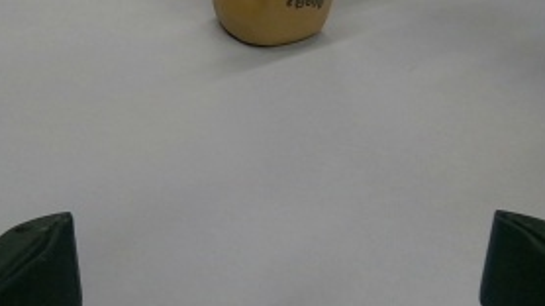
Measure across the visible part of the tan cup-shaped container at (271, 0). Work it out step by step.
Real span ~ 8.0 cm
Edges: (214, 5), (330, 5)
Span in the image = 330 - 214 = 116 px
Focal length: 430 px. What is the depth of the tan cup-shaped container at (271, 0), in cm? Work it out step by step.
Distance from the camera = focal length * real span / span in the image = 430 * 8.0 / 116 = 29.7 cm
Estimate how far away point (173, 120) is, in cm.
23.2
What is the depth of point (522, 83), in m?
0.30
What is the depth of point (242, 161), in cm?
21.5
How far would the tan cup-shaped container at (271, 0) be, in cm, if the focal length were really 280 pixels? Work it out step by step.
Distance from the camera = focal length * real span / span in the image = 280 * 8.0 / 116 = 19.3 cm
